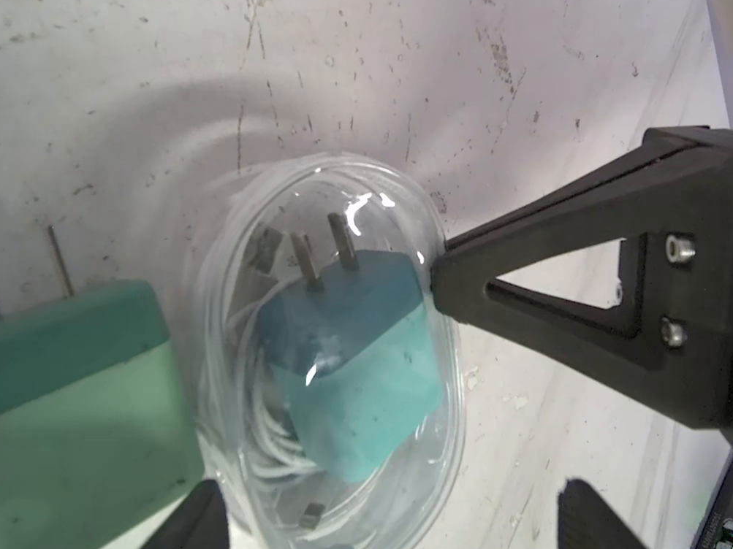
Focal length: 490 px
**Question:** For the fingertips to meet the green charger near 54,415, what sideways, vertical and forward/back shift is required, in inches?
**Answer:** 2.6in to the left; 0.7in up; 0.2in forward

